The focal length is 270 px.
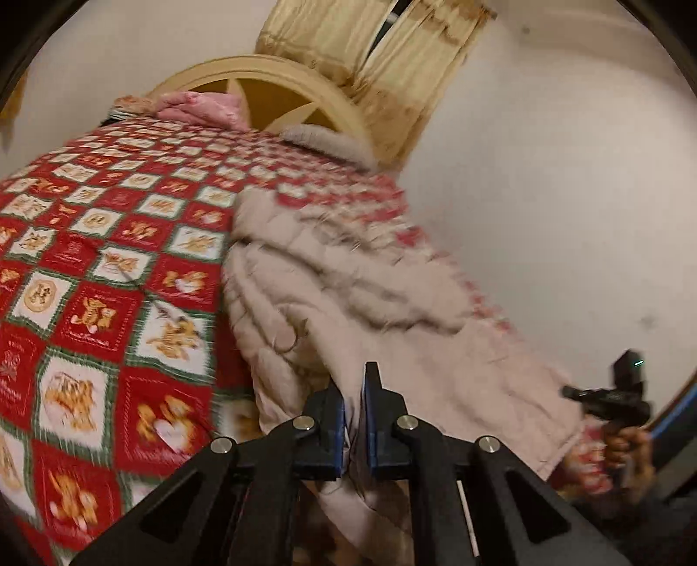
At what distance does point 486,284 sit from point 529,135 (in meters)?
1.184

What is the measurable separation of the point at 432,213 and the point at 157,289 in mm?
2233

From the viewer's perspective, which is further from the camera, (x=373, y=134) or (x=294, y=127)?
(x=373, y=134)

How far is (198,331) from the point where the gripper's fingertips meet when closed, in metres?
0.211

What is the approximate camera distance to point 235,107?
121.3 centimetres

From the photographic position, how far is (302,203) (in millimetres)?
714

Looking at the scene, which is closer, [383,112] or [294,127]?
[294,127]

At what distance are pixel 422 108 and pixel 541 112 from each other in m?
0.946

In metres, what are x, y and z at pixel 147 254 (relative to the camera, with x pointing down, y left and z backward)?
(-0.062, 0.281, -0.291)

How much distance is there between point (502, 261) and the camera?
1550mm

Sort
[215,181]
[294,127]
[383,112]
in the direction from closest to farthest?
[215,181] → [294,127] → [383,112]

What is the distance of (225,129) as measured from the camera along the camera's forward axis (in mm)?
1084

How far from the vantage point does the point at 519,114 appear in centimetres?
138.8

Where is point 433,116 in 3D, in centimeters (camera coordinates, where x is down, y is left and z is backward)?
(-147.0, -66.1, -171.9)

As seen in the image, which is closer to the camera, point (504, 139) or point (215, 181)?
point (215, 181)

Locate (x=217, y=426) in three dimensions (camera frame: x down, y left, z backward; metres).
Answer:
(0.113, 0.118, -0.199)

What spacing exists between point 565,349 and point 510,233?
0.820 m

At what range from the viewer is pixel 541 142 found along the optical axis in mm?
1262

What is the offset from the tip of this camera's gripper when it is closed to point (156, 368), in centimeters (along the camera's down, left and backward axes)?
(3.2, 18.5, -7.1)

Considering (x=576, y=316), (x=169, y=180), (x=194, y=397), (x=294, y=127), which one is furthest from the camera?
(x=294, y=127)

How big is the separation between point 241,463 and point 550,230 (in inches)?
69.68

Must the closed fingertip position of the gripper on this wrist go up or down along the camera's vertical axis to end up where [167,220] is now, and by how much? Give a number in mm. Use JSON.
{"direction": "up", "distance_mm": 167}

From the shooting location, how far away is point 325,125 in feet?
5.284

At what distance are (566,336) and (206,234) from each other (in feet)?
5.339

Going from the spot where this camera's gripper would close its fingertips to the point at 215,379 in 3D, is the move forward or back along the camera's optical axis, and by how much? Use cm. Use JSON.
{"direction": "forward", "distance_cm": 10.2}

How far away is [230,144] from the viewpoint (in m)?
0.903

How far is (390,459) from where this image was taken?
0.068 metres
